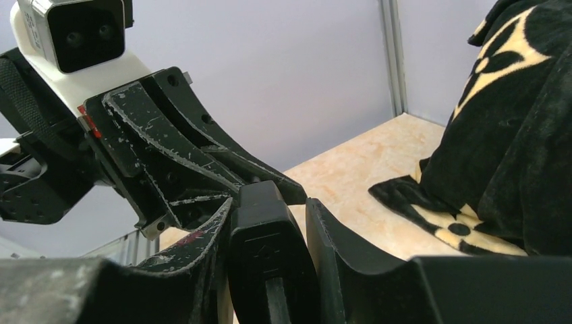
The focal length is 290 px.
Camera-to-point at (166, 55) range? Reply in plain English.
The distance between the lens and the point at (166, 55) is 59cm.
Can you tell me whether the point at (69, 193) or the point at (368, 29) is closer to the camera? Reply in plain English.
Looking at the point at (69, 193) and the point at (368, 29), the camera sits closer to the point at (69, 193).
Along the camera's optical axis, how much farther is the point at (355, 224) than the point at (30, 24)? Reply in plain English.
The difference in camera distance, the point at (355, 224) minus the point at (30, 24), is 37cm.
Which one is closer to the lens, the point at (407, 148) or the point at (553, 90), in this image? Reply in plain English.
Depth-wise, of the point at (407, 148) and the point at (553, 90), the nearer is the point at (553, 90).
